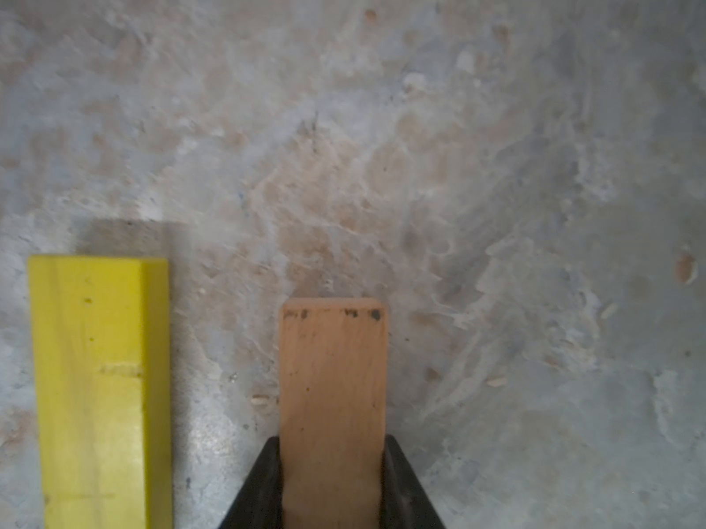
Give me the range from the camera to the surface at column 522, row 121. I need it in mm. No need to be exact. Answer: 99
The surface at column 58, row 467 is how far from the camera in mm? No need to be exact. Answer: 72
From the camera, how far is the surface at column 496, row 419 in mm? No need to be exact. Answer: 103
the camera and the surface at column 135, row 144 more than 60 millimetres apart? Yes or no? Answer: yes
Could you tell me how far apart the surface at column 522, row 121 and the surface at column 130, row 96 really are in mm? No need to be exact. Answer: 118
